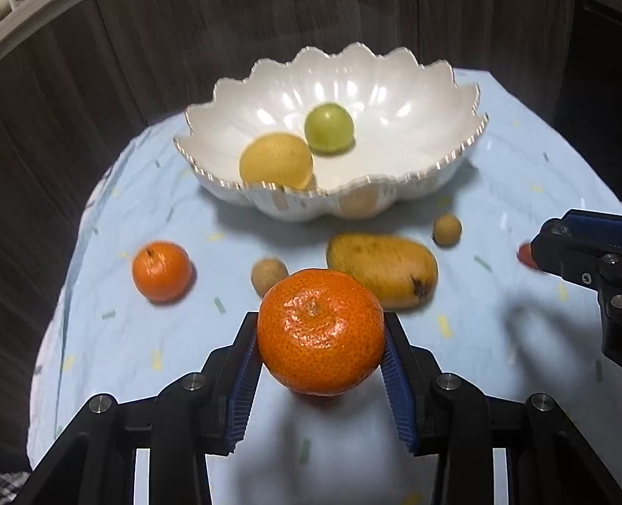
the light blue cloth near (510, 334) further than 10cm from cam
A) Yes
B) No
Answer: A
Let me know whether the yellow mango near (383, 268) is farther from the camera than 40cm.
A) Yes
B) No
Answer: B
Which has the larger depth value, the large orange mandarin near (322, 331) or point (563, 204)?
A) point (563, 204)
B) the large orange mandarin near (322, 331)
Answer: A
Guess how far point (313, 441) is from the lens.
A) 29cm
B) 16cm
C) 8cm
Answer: B
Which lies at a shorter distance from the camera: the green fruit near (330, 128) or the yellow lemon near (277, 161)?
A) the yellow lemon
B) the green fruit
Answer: A
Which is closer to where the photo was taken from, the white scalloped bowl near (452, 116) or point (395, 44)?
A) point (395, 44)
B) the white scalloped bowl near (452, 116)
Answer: B
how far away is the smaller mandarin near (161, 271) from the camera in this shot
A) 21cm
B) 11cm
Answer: A
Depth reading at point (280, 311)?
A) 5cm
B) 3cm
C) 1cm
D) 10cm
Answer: D
